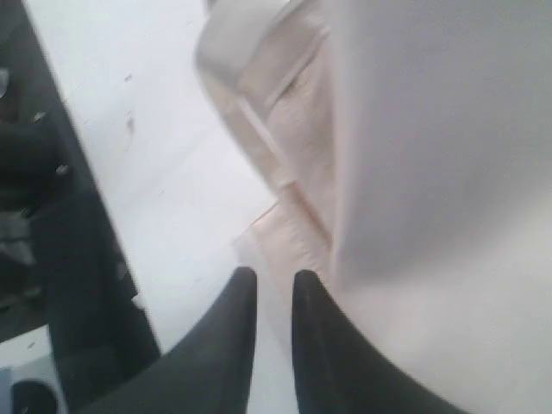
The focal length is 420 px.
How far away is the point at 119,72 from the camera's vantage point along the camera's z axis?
1.363 ft

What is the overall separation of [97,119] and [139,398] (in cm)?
41.0

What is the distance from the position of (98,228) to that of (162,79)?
161mm

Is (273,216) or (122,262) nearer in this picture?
(273,216)

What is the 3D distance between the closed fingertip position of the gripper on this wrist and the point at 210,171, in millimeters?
231

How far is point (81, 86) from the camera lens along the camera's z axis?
44.6 cm

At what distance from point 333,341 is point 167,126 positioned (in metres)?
0.322

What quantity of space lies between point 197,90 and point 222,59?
141mm

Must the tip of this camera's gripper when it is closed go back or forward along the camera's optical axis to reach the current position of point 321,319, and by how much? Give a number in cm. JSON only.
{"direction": "back", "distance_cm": 3.1}

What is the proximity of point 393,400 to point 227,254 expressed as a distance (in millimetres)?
266

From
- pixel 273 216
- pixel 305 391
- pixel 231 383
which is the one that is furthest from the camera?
pixel 273 216

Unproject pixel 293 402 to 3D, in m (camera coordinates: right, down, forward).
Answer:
(0.012, 0.138, 0.276)

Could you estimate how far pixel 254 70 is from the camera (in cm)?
21.3

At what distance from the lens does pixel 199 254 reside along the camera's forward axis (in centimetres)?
33.9

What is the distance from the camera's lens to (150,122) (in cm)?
38.6

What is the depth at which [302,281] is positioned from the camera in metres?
0.108

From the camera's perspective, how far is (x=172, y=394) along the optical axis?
0.062m

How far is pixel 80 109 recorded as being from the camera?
44.3 cm

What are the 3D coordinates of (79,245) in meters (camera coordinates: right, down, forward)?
(-0.200, 0.058, 0.439)

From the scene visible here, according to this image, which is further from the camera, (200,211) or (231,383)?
(200,211)

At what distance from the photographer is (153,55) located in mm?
392

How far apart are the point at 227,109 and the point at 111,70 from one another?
222mm

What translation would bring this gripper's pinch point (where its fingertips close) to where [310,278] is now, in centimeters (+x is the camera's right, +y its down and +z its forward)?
(1.0, -0.9, -1.0)

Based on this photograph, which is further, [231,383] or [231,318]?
[231,318]

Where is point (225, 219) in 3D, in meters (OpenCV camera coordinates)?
(-0.038, 0.024, 0.328)

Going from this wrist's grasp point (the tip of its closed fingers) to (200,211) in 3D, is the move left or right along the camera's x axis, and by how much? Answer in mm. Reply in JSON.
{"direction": "left", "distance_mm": 60}

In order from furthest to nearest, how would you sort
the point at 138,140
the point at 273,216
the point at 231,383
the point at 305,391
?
the point at 138,140 > the point at 273,216 > the point at 305,391 > the point at 231,383
